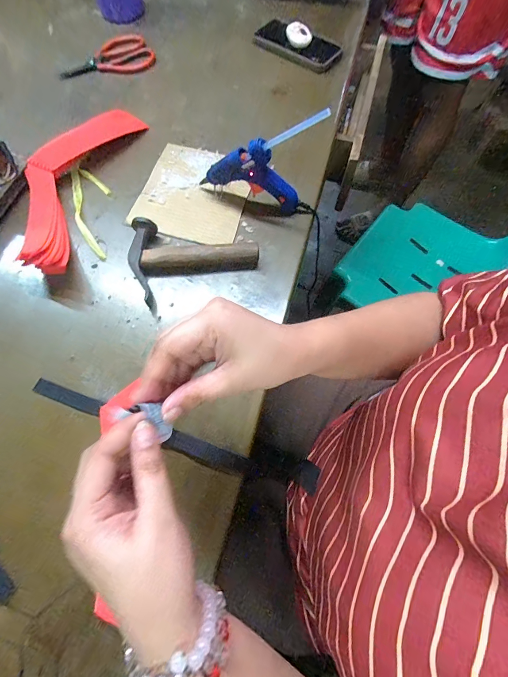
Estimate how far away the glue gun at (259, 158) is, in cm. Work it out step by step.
Edge pixels: (326, 108), (288, 215)
Physical span ~ 15.1 cm
Span in pixels = sqrt((326 - 288)**2 + (215 - 108)**2) = 114 px
Focal length ~ 320 px
Distance = focal length * physical span / span in pixels = 320 * 15.1 / 114 = 42.4 cm
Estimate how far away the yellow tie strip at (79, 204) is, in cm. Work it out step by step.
Edge pixels: (89, 171), (96, 256)
Physical span ~ 12.4 cm
Span in pixels = sqrt((96 - 89)**2 + (256 - 171)**2) = 85 px
Distance = focal length * physical span / span in pixels = 320 * 12.4 / 85 = 46.7 cm
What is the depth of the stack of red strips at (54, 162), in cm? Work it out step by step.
Edge pixels: (115, 109), (24, 264)
Physical span ~ 26.2 cm
Span in pixels = sqrt((115 - 24)**2 + (264 - 109)**2) = 180 px
Distance = focal length * physical span / span in pixels = 320 * 26.2 / 180 = 46.6 cm
